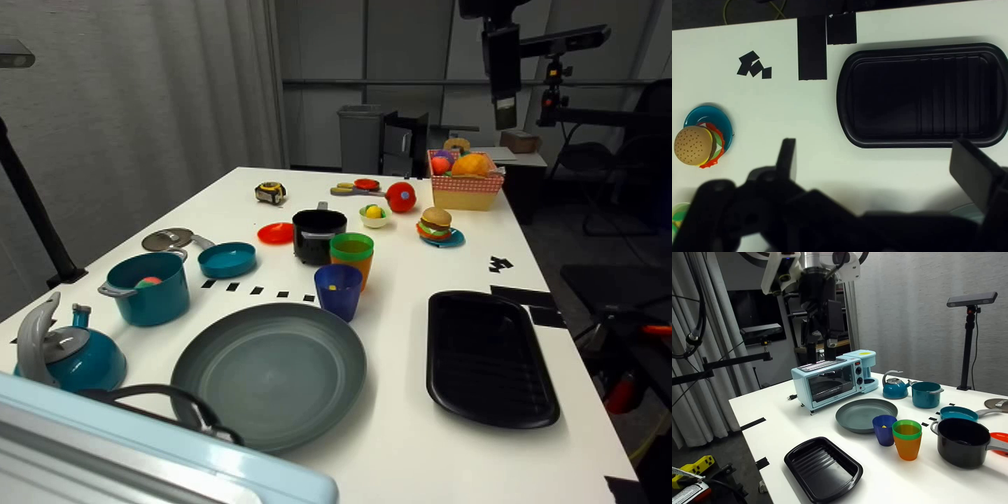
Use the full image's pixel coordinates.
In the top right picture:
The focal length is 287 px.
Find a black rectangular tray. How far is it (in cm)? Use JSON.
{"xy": [886, 99], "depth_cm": 46.2}
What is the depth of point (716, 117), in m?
0.52
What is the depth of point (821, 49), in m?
0.48
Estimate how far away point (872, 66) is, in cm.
46.1
